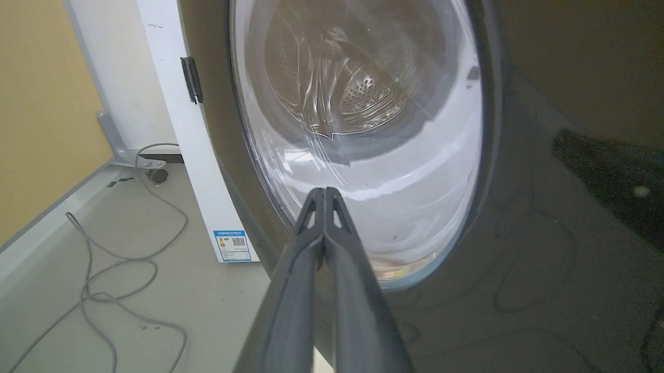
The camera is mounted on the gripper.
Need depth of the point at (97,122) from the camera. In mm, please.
868 mm
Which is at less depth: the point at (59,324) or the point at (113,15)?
the point at (59,324)
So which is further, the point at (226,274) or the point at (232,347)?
the point at (226,274)
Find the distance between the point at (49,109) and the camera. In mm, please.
699 mm
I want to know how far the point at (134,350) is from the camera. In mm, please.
492 mm
